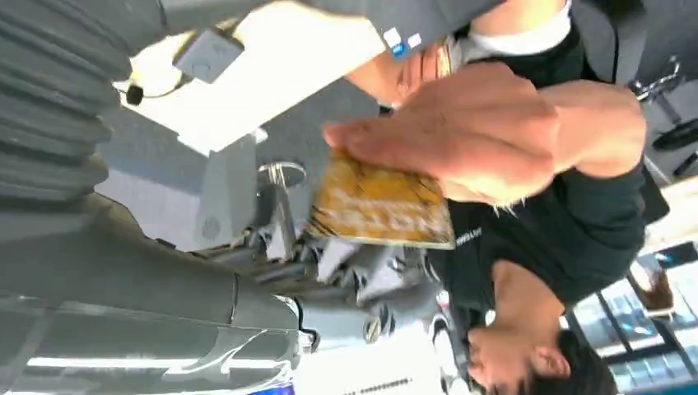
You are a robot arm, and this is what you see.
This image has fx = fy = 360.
i need the depth for the spot at (410, 53)
Give it in centimetres. Digits only. -> 50.7
I need to know if the spot at (407, 48) is closer than 100 centimetres to the camera. Return a boolean. -> True
Roughly how far is the spot at (407, 48) from the spot at (410, 53) in the actual scene? Give it in centimetres. Digits only. -> 1.2
